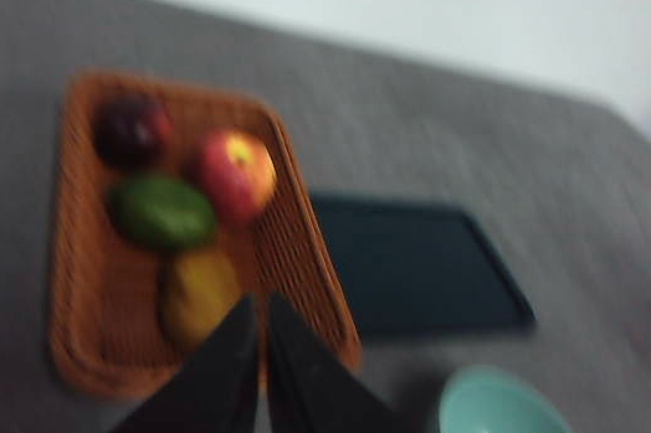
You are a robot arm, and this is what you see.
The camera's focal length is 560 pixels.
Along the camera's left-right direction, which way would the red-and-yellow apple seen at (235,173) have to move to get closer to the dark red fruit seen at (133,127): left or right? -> Left.
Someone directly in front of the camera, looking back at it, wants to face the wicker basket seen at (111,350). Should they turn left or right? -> Right.
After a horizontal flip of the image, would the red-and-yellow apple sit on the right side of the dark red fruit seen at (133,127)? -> No.
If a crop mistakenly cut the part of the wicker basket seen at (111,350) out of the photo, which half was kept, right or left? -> Right.
